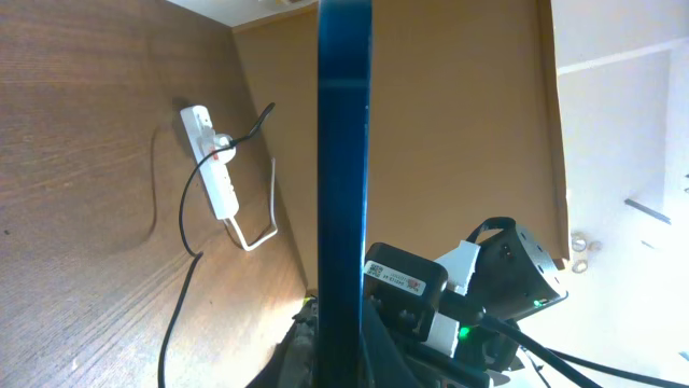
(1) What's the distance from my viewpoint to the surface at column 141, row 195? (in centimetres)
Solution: about 45.9 cm
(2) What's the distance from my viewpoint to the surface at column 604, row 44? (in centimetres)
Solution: about 204.7 cm
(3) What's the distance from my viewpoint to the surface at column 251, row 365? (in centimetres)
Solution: about 65.5 cm
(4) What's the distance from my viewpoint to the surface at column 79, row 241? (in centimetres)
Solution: about 35.3 cm
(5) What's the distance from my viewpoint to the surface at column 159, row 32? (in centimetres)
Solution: about 57.9 cm
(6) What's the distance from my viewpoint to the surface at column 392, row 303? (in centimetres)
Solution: about 18.4 cm
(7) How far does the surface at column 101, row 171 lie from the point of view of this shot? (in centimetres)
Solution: about 40.1 cm
